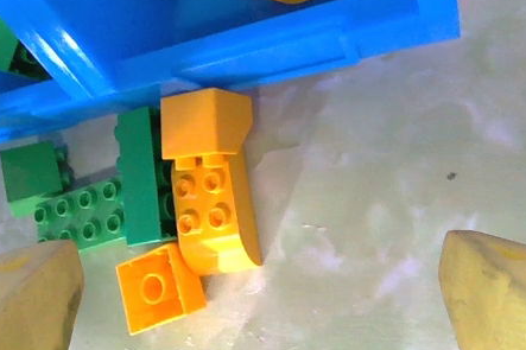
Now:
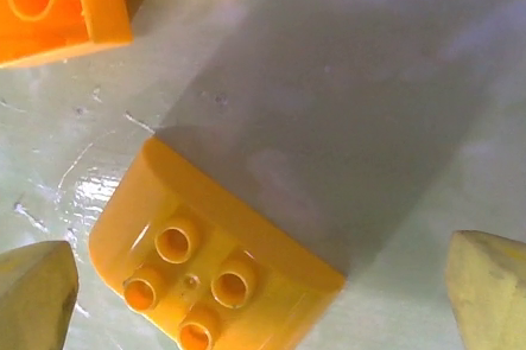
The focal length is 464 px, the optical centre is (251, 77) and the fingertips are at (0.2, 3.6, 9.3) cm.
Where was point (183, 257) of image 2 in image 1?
out of view
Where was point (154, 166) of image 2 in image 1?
out of view
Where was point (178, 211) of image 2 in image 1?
out of view
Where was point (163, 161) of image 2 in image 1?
out of view
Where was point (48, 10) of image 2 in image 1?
[161, 297]
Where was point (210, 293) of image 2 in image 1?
out of view
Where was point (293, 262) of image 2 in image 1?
out of view
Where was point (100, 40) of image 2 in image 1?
[189, 312]
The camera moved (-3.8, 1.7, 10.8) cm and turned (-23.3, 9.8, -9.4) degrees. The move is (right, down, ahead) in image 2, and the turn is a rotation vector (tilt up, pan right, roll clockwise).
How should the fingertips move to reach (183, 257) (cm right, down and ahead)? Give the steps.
Same point in image 1: out of view, so can't triangulate
Estimated depth ~ 10.4 cm
Right of the camera = (x - centre x) * depth / focal length = (183 - 251) * 10.4 / 464 = -1.5 cm
Down from the camera = (y - centre y) * depth / focal length = (257 - 77) * 10.4 / 464 = 4.0 cm
Offset = (right, down, depth) - fingertips = (-1.5, 4.0, 10.4) - (0.2, 3.6, 9.3) = (-1.7, 0.4, 1.1) cm
Between the fingers? maybe
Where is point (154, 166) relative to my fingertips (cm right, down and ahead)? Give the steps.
Same point in image 1: out of view, so can't triangulate
Estimated depth ~ 11.5 cm
Right of the camera = (x - centre x) * depth / focal length = (154 - 251) * 11.5 / 464 = -2.4 cm
Down from the camera = (y - centre y) * depth / focal length = (166 - 77) * 11.5 / 464 = 2.2 cm
Offset = (right, down, depth) - fingertips = (-2.4, 2.2, 11.5) - (0.2, 3.6, 9.3) = (-2.6, -1.4, 2.2) cm
Between the fingers? no
